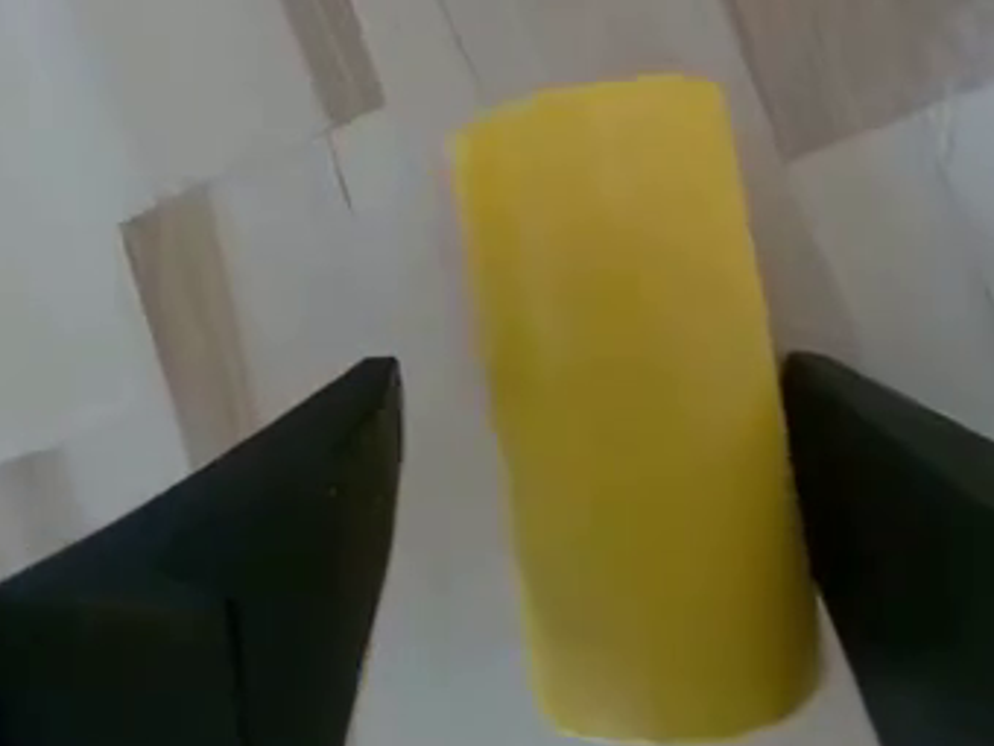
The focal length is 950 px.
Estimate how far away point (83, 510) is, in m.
0.131
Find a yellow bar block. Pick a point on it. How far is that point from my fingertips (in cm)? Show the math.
Where the fingertips would meet: at (604, 404), depth ~ 10.9 cm
Yellow bar block: at (624, 332), depth ~ 8.6 cm
Ahead = object depth - fingertip depth = 8.6 - 10.9 = -2.3 cm
Right of the fingertips ~ 0.0 cm
Down from the fingertips ~ -1.0 cm
Total distance = sqrt(ahead**2 + right**2 + down**2) = sqrt((-2.3)**2 + 0.0**2 + (-1.0)**2) = 2.5 cm
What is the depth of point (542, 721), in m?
0.113
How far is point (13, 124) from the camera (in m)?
0.135
